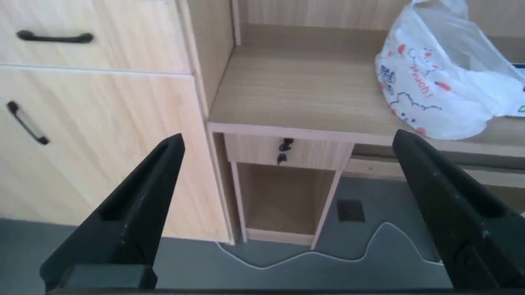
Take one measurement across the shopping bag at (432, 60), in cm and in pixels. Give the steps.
Actual size ≈ 27.3 cm
Endpoints: (398, 18), (486, 126)
Size in the image = sqrt((486 - 398)^2 + (126 - 18)^2) = 139 px
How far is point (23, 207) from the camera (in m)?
0.858
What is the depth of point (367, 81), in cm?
59.7
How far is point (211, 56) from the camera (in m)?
0.505
